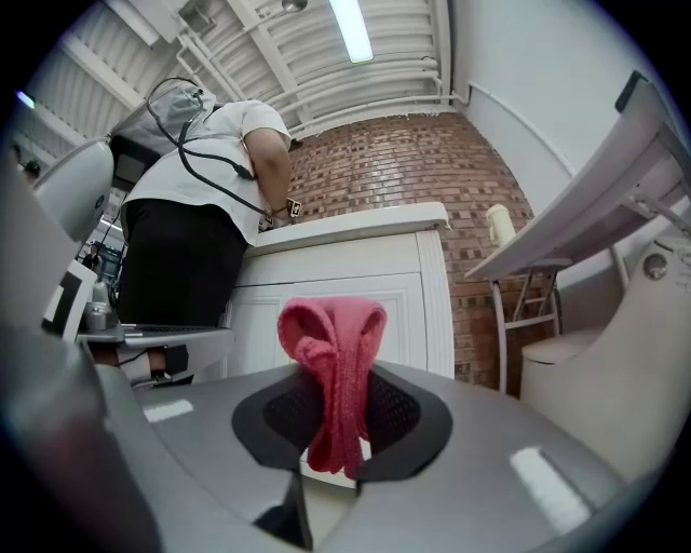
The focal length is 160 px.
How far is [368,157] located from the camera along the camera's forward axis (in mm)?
1116

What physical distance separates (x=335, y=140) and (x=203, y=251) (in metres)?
1.657

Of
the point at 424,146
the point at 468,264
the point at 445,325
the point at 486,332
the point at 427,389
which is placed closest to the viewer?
the point at 427,389

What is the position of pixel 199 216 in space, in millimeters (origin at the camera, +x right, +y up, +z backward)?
(-287, 117, -243)

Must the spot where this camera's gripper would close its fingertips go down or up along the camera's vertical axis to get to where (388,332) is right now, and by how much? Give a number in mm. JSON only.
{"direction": "down", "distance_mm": 52}

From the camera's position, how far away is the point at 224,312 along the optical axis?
17.36 inches

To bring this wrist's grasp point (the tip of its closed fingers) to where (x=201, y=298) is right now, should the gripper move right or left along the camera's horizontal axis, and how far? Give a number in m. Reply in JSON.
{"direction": "left", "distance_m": 0.299}

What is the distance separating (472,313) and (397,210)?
669 millimetres

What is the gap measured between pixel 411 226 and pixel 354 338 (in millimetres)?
301

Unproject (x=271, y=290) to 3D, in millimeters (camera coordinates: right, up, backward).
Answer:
(-197, -36, -405)

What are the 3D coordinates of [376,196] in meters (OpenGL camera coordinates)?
(0.191, 0.521, -0.985)

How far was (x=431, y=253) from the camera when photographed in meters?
0.310

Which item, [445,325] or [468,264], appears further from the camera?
[468,264]

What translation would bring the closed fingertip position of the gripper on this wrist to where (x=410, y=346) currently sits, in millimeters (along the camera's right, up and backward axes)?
(124, -75, -168)

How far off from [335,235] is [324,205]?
830mm

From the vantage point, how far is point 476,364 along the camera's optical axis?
1.911ft

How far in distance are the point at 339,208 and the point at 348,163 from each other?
1.562 ft

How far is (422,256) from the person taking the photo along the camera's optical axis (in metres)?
0.314

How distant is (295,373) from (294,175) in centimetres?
163.6

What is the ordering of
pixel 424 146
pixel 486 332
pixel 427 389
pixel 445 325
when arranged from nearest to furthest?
1. pixel 427 389
2. pixel 445 325
3. pixel 486 332
4. pixel 424 146

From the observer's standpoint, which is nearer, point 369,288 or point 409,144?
point 369,288

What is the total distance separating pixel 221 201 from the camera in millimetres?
277

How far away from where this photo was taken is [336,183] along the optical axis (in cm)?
111.7

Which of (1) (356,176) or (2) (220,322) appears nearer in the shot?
(2) (220,322)

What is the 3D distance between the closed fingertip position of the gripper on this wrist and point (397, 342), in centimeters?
21.6

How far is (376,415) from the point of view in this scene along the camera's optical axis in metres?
0.075

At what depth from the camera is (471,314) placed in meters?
0.653
